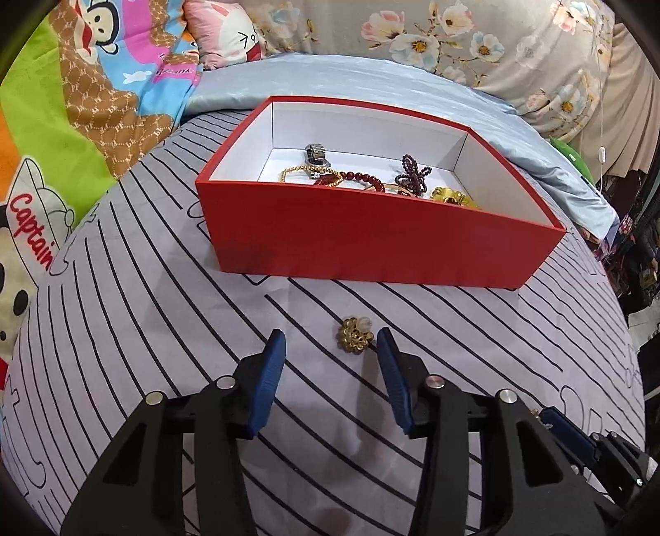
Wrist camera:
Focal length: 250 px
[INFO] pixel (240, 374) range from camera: 8.0 centimeters.
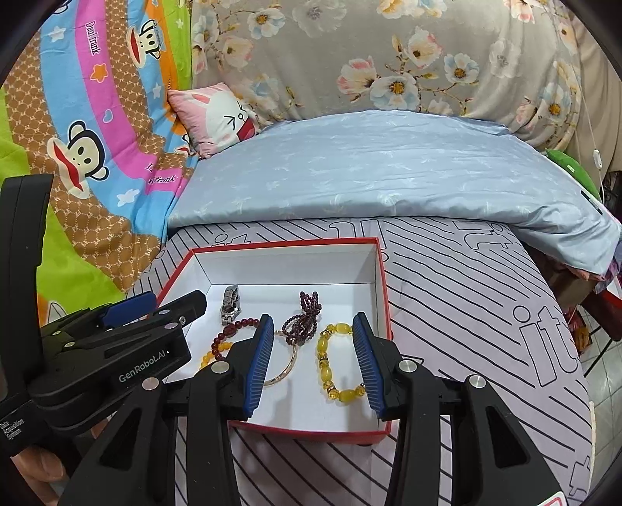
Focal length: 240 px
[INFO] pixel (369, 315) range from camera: 24.6 centimeters.
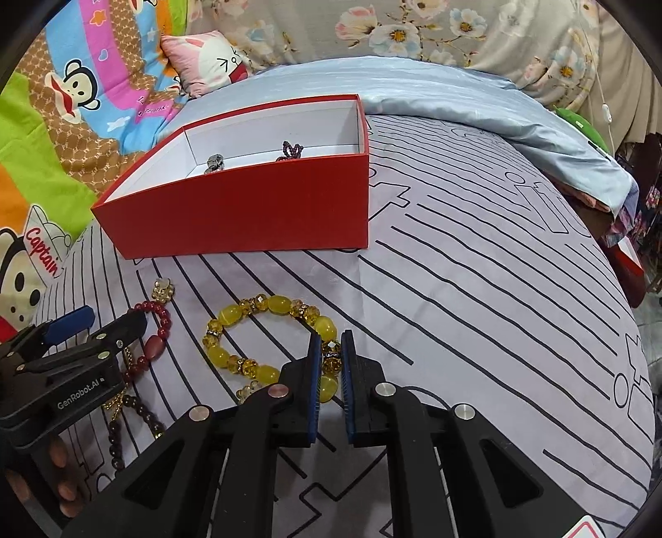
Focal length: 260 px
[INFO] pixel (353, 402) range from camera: 7.2 centimeters.
